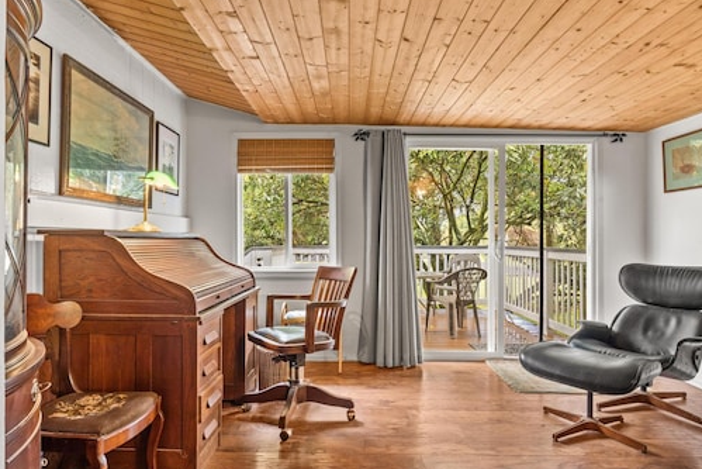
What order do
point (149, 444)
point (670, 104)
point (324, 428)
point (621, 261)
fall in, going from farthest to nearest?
point (621, 261) > point (670, 104) > point (324, 428) > point (149, 444)

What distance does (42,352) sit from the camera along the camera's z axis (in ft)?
3.49

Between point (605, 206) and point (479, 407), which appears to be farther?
point (605, 206)

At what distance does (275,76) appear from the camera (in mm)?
2778

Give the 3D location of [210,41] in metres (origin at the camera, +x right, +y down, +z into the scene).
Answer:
(-0.74, -1.01, 2.26)

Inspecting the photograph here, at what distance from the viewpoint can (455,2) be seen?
6.01 feet

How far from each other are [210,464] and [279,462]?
35 cm

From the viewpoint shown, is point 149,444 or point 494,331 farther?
point 494,331

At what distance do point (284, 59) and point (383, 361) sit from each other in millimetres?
2621

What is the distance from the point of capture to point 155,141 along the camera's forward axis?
3385 mm

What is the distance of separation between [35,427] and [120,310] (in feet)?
3.54

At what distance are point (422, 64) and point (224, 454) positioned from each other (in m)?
2.43

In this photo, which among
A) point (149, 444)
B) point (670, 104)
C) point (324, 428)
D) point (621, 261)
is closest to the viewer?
point (149, 444)

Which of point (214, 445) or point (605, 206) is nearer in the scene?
point (214, 445)

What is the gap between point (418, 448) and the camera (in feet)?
8.02

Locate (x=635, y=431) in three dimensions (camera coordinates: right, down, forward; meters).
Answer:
(1.71, 1.19, 2.69)

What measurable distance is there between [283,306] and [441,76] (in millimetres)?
2394

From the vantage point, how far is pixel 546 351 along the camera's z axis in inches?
109

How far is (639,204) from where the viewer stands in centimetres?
413

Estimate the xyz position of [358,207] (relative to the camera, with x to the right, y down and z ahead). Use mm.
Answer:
(64, -255, 4130)

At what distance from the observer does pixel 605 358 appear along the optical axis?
2.62m

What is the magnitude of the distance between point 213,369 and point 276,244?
6.57 feet

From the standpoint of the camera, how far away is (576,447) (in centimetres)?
247
